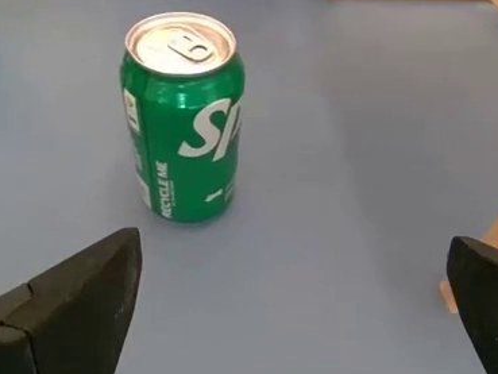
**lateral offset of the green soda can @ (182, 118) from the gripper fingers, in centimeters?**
left 4.8 cm

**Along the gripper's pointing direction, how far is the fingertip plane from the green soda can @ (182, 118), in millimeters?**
119 mm

